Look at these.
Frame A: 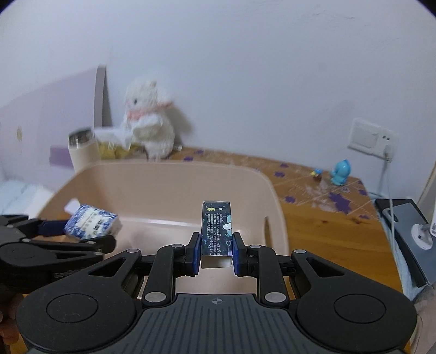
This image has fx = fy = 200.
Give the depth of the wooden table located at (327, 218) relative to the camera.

38.0 cm

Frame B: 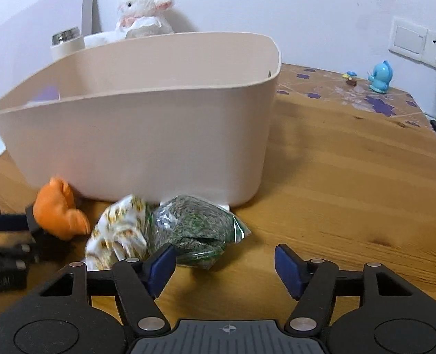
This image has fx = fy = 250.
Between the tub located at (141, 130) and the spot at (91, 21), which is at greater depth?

the spot at (91, 21)

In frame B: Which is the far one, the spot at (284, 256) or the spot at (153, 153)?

the spot at (153, 153)

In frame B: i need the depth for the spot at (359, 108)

38.5 cm

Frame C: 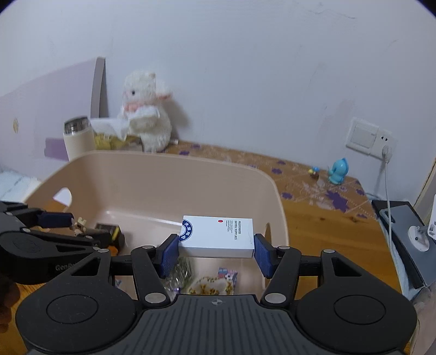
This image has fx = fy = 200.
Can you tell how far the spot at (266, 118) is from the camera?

52.1 cm

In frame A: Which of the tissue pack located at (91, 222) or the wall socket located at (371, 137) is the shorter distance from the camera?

the tissue pack

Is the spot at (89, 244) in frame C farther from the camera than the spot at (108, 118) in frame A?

no

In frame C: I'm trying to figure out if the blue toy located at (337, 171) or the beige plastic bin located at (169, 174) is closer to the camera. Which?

the beige plastic bin

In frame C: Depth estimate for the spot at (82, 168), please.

27.6 cm

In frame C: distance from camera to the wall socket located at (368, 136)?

44.8 cm

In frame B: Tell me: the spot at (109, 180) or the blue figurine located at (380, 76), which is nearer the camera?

the spot at (109, 180)

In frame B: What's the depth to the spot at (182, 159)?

18.3 cm

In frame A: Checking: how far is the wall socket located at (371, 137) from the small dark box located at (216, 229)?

57.1 cm

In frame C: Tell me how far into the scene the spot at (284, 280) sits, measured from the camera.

6.8 cm

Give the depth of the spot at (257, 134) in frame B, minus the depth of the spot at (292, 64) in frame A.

-24.1 cm

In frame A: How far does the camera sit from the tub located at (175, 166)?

28.8 cm

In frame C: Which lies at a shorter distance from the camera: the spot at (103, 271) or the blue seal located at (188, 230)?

the spot at (103, 271)

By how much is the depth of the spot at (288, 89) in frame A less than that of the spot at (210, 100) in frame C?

7.4 cm

